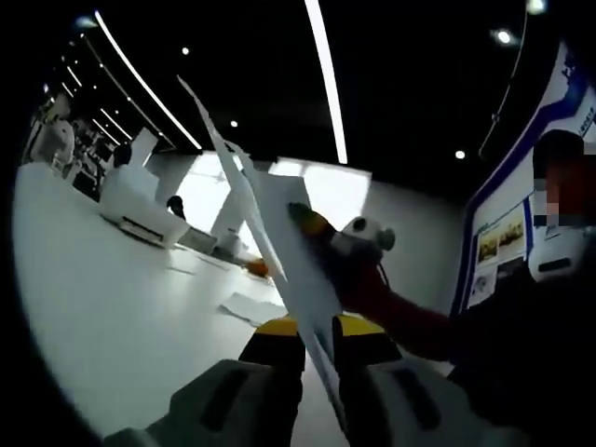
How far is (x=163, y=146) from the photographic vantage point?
4464 mm

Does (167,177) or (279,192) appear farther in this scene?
(167,177)

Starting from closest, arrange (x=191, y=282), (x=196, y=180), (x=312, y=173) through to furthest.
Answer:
(x=191, y=282) < (x=312, y=173) < (x=196, y=180)

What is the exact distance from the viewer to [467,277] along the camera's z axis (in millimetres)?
1770

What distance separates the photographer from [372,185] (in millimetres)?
2841

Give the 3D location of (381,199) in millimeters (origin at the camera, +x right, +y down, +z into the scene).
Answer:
(981, -350, 2733)

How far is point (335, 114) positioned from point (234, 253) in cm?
207.9

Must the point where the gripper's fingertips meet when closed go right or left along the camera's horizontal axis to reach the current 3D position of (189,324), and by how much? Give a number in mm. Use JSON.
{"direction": "left", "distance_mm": 173}

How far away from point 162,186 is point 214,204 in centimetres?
237.9

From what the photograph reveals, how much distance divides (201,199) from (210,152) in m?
1.367

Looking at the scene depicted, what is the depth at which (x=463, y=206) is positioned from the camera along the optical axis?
2.431 metres

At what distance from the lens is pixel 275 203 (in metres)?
0.204

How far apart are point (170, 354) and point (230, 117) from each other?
12.843ft

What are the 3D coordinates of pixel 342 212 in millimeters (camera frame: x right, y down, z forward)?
(402, -156, 2774)

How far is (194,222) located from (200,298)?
12.007 feet

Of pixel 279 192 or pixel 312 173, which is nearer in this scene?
pixel 279 192

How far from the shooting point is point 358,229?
0.304m

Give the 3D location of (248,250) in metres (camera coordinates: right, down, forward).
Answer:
(-0.922, 0.368, 2.631)

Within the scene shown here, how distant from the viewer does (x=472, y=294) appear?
1514mm

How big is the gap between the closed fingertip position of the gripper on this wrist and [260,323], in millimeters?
317

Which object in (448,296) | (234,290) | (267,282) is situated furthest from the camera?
(448,296)

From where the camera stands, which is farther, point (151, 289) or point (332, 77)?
point (332, 77)

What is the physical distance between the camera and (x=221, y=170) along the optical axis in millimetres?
3685

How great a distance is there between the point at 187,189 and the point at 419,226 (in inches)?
180.89

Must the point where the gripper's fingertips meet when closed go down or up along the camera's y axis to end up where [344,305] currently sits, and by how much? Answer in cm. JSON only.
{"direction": "down", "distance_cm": 8.1}

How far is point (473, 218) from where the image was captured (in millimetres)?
2114

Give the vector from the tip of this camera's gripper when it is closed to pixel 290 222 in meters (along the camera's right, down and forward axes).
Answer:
(-0.024, -0.052, 0.094)
